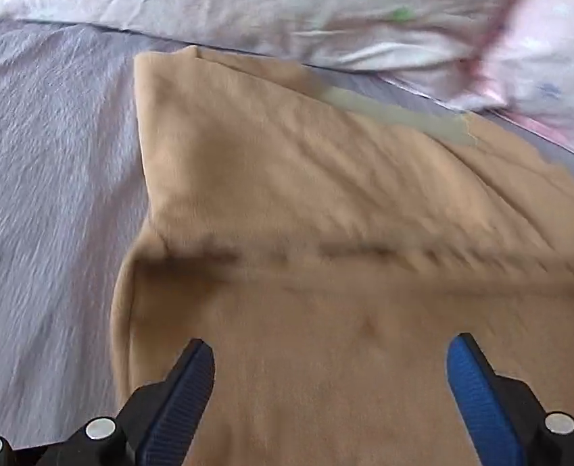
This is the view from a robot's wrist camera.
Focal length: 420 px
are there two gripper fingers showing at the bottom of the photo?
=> yes, there are two
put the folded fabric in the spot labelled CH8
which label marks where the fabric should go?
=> CH8
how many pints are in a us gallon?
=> there are 8 us pints in a us gallon.
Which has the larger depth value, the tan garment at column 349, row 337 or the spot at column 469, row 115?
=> The spot at column 469, row 115.
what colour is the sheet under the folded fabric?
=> greyish lavender
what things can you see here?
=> a folded tan piece of fabric, a greyish lavender sheet, a pale patterned cloth at the top and two dark gripper fingers.
